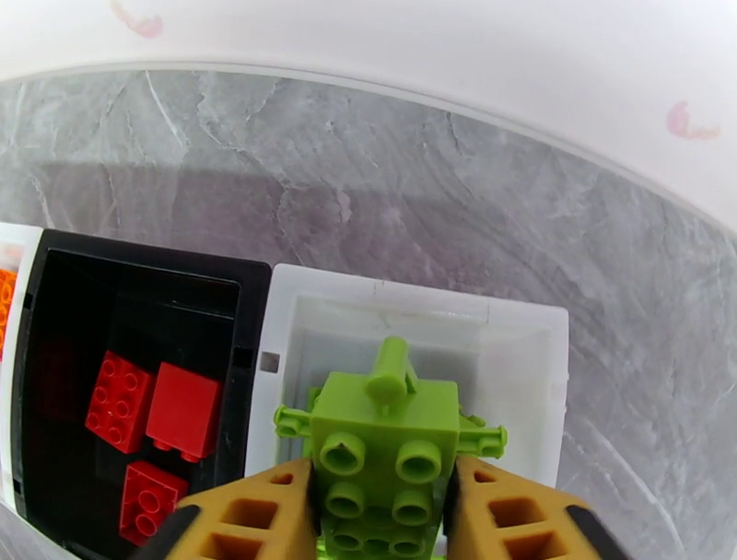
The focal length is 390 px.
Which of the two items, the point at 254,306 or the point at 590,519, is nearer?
the point at 590,519

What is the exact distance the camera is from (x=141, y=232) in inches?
8.22

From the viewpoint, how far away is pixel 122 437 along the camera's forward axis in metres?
0.153

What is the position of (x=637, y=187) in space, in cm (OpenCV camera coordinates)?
(23.4, -8.5, 28.1)

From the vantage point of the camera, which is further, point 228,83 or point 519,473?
point 228,83

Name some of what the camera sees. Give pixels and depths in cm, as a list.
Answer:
- lime green lego (385, 433): 7.3 cm

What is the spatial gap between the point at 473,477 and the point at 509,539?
23 millimetres

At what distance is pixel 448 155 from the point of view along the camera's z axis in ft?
0.832

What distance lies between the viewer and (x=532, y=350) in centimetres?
15.7

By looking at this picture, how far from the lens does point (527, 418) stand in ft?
0.490

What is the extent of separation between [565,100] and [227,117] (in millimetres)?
255

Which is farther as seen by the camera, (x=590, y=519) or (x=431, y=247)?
(x=431, y=247)

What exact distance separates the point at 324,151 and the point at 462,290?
0.124m

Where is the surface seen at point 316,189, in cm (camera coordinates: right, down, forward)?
(-3.8, -5.7, 23.2)

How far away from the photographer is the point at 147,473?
15.1 cm

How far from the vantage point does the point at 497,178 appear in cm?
25.4

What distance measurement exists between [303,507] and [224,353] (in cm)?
14.4

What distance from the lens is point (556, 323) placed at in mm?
146
